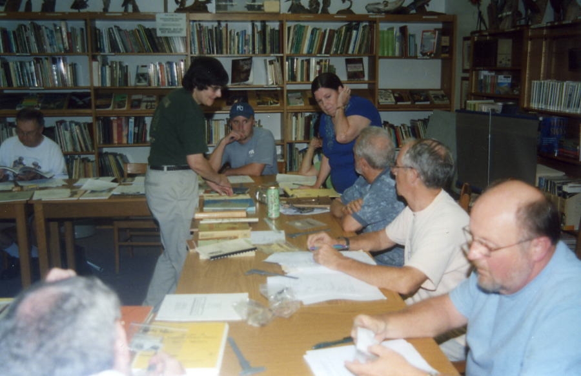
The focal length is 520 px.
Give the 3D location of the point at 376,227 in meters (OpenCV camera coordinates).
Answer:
(0.41, 0.19, 2.49)

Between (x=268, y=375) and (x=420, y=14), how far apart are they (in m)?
5.06

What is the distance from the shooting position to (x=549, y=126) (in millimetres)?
4234

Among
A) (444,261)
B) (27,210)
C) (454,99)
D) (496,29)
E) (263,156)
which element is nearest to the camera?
(444,261)

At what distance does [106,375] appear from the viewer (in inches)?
28.8

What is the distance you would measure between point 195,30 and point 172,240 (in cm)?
293

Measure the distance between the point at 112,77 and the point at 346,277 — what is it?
4.37 meters

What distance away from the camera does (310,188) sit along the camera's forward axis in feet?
11.1

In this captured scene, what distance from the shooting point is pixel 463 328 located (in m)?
1.87

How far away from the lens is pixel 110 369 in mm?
712

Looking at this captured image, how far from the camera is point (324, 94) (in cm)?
331

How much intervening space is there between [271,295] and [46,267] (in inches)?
99.3

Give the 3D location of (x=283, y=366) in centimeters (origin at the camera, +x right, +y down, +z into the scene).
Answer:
(-2, 44, 127)

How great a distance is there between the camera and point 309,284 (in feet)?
5.76

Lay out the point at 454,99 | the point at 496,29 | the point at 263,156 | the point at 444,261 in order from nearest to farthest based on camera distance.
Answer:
the point at 444,261 < the point at 263,156 < the point at 496,29 < the point at 454,99

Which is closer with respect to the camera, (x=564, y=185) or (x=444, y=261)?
(x=444, y=261)

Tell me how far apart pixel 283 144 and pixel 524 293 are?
450 centimetres

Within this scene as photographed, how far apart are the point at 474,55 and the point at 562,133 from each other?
1.41m

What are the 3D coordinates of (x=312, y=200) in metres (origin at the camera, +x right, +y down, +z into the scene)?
(0.13, 0.07, 2.99)

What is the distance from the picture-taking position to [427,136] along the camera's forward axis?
4.76m

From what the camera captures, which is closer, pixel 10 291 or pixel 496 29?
pixel 10 291

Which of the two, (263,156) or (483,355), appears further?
(263,156)

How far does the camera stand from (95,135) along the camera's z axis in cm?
536
